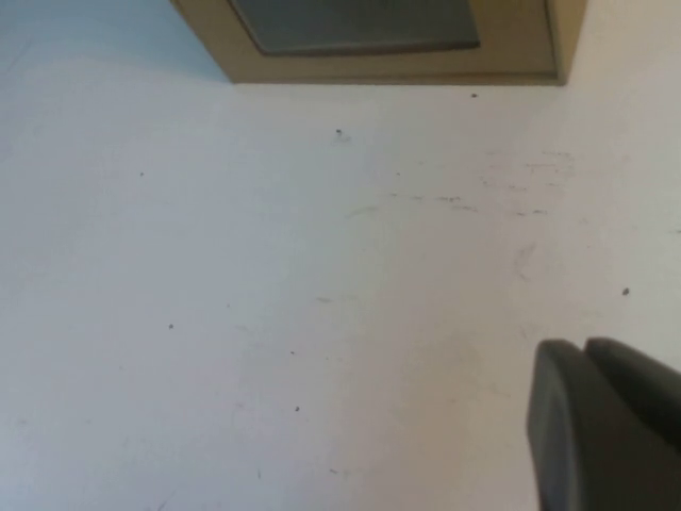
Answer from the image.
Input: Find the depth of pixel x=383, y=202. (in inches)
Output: Around 18 in.
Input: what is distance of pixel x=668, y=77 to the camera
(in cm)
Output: Around 41 cm.
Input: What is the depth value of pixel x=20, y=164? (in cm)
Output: Around 65 cm.
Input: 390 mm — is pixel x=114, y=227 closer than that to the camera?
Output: No.
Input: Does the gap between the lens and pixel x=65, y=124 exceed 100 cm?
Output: No.
